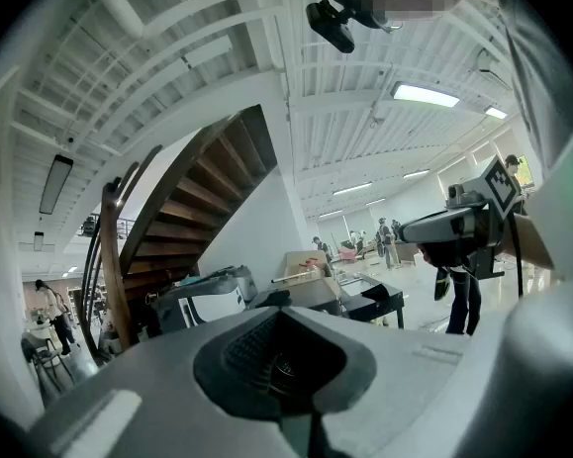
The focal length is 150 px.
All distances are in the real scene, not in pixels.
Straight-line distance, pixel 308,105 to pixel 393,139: 2.21 meters.
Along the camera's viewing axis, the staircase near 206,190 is 1.55 meters out.
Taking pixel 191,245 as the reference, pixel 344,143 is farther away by 0.35 meters.
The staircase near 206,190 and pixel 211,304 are 1.24 meters apart.
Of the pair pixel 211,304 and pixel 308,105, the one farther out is pixel 308,105.
